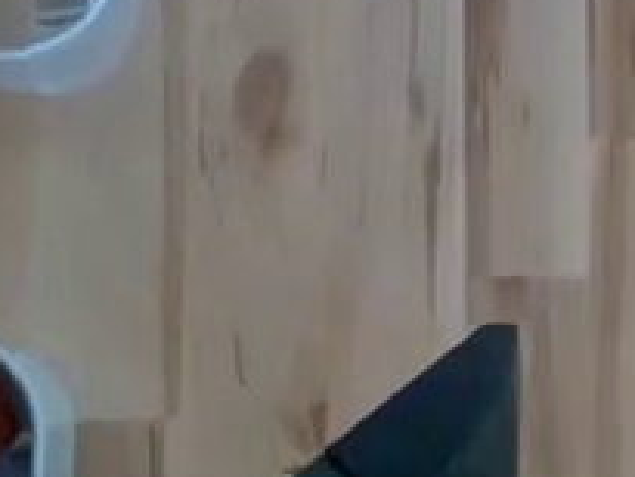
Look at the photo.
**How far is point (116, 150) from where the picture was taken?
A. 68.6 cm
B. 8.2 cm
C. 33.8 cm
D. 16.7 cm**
C

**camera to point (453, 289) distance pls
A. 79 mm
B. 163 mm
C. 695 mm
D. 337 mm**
D

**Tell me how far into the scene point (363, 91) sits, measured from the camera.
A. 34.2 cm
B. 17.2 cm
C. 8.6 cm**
A

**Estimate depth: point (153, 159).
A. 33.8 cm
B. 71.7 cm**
A

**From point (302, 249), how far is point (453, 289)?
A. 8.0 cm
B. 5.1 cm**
B

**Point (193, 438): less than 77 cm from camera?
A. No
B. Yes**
B

